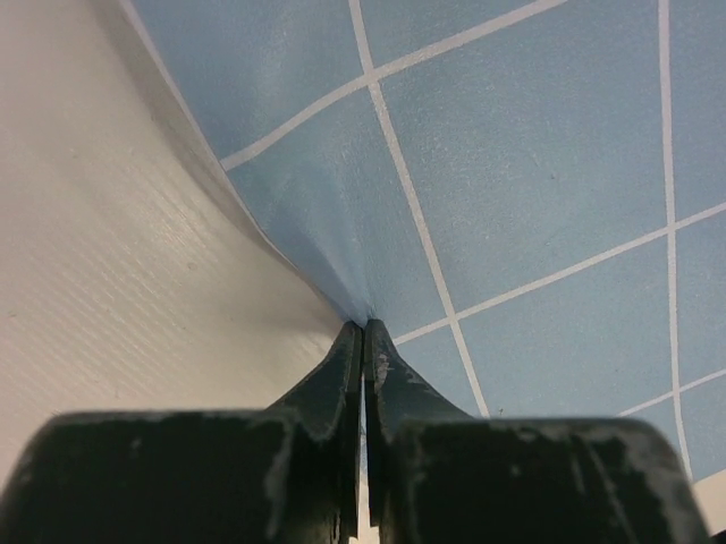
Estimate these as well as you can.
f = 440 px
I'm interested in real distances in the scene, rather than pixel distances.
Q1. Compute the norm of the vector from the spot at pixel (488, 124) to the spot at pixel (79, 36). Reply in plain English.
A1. Roughly 107 mm in a straight line.

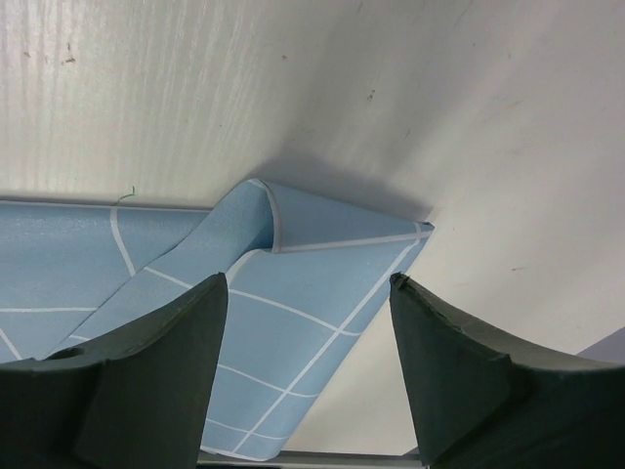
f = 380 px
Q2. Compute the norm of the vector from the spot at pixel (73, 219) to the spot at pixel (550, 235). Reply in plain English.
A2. Roughly 244 mm in a straight line.

